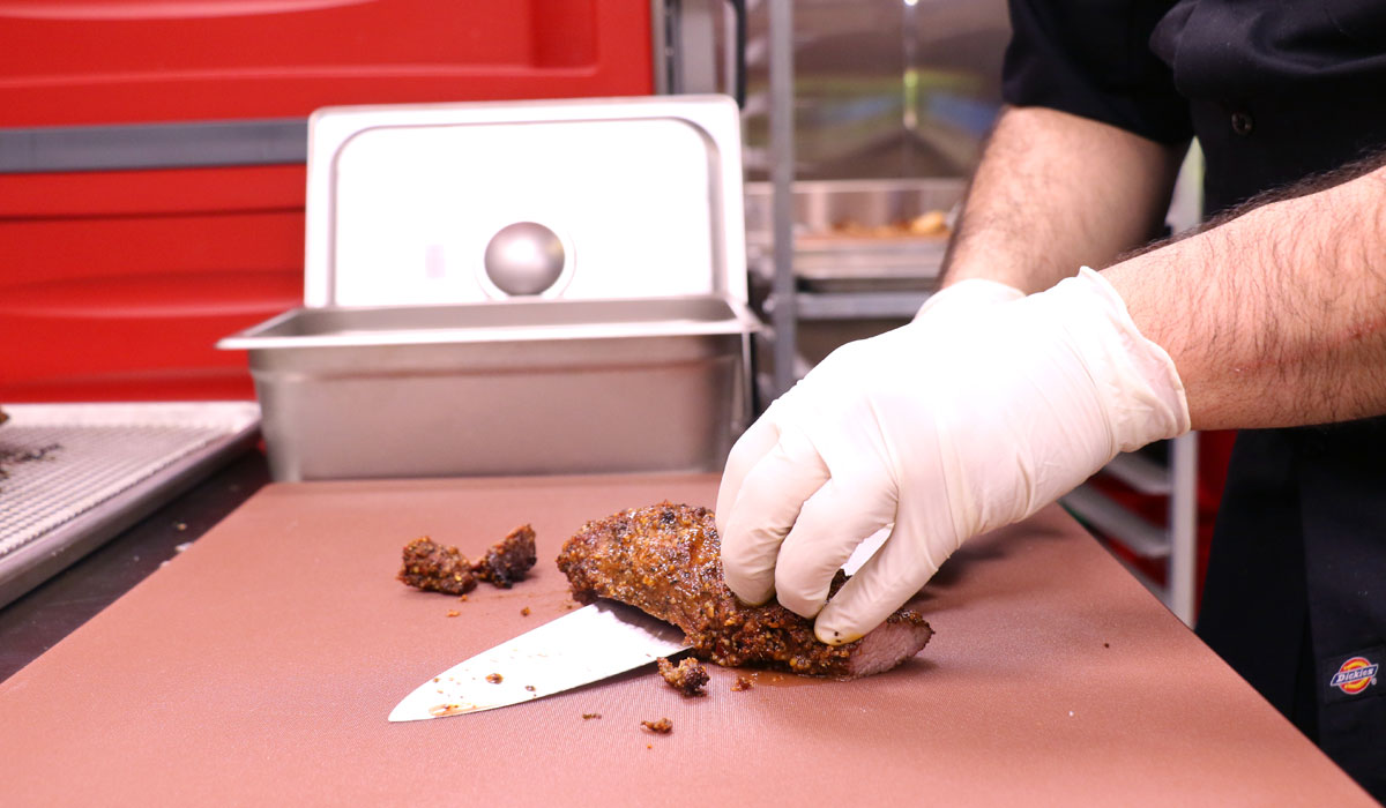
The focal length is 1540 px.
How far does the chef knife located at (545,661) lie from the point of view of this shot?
25.3 in
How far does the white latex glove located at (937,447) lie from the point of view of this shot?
25.3 in
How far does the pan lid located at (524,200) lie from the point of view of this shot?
37.6 in
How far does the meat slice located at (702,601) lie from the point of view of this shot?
25.9 in
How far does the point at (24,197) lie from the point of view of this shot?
39.9 in
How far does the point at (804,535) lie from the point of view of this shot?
25.0 in
